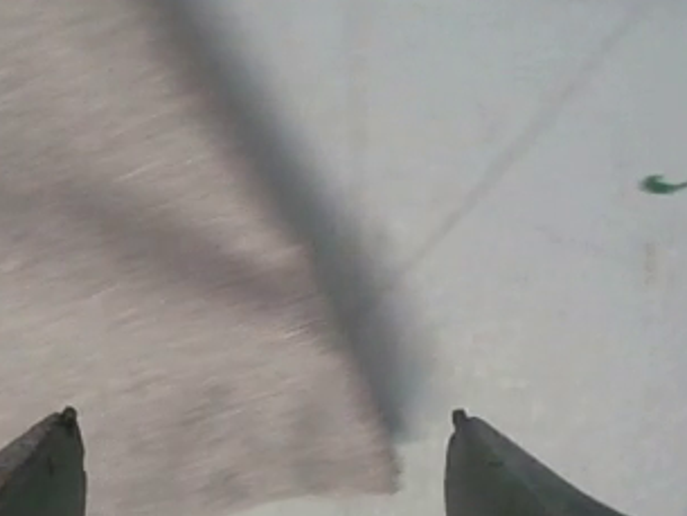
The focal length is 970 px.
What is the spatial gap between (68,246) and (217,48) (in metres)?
0.067

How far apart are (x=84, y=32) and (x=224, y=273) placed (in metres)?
0.068

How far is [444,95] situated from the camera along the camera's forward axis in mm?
222

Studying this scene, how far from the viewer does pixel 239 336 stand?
0.252 meters

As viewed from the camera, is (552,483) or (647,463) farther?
(647,463)

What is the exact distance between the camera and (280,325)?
0.249 meters

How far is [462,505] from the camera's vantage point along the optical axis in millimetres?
133

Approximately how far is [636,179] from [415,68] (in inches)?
2.14

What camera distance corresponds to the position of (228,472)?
26.7 cm

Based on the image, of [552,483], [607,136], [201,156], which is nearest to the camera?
[552,483]

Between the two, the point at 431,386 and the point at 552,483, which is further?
the point at 431,386

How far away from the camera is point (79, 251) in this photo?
0.253 m

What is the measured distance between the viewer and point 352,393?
0.824 feet

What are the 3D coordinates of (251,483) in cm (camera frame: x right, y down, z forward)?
(-2.6, 6.3, 26.7)

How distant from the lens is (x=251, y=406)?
257 mm

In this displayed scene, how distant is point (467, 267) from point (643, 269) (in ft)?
0.130

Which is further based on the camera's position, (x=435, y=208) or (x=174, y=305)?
(x=174, y=305)

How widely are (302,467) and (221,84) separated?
0.104 metres

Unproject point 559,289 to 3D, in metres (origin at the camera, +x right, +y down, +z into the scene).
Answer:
(0.050, 0.008, 0.233)

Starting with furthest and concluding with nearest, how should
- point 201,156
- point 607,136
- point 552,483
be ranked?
1. point 201,156
2. point 607,136
3. point 552,483

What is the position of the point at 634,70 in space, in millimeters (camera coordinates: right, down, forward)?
(61, -39, 212)

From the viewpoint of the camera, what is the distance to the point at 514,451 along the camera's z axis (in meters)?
0.127

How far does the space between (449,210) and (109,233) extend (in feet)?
0.287
